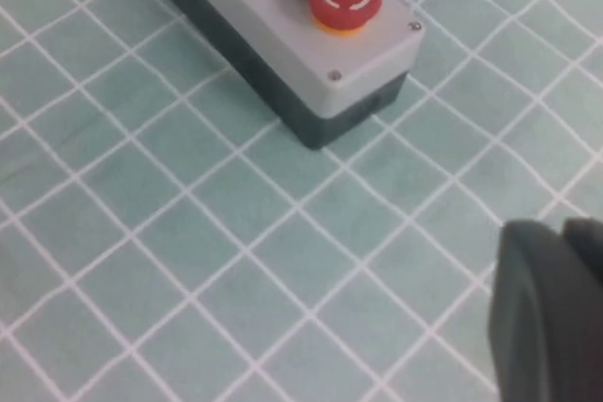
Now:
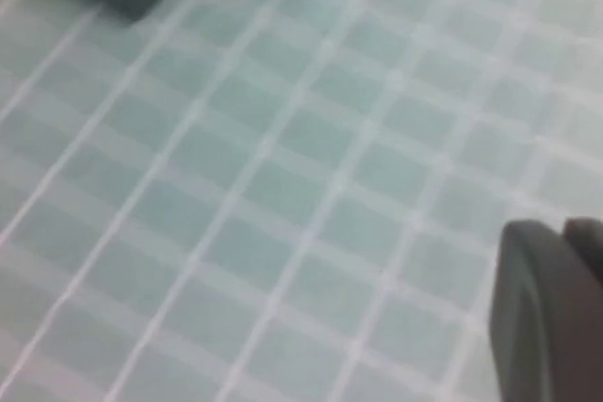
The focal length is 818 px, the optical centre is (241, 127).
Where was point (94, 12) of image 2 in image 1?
[269, 127]
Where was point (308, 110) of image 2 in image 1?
[475, 307]
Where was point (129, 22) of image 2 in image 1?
[302, 147]
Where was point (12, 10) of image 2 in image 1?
[185, 105]
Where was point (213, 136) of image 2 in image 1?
[364, 308]
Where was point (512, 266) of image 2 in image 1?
on the gripper
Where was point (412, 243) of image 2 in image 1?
out of view
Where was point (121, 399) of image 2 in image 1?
out of view
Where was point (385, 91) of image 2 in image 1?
hidden
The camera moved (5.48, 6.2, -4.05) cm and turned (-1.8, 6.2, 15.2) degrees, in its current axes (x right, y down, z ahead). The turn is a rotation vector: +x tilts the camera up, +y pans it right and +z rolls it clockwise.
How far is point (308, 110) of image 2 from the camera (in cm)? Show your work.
In image 1: (475, 307)
Lens distortion: small
Corrected for the turn = (475, 307) rotated by (1.8, -6.2, -15.2) degrees = (416, 222)
Shift in y = 222 − 110 = 112 px
Pixels from centre = 222 − 127 = 95 px
Depth = (focal length × move down − pixels from centre × move ahead) / shift = (818 × 6.2 − 95 × (-4.05)) / 112 = (5071.6 − (-384.75)) / 112 = 5456.35 / 112 = 48.7 cm
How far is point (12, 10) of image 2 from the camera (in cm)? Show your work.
In image 1: (185, 105)
Lens distortion: small
Corrected for the turn = (185, 105) rotated by (1.8, -6.2, -15.2) degrees = (89, 107)
Shift in y = 107 − 10 = 97 px
Pixels from centre = 107 − 127 = -20 px
Depth = (focal length × move down − pixels from centre × move ahead) / shift = (818 × 6.2 − (-20) × (-4.05)) / 97 = (5071.6 − 81) / 97 = 4990.6 / 97 = 51.4 cm
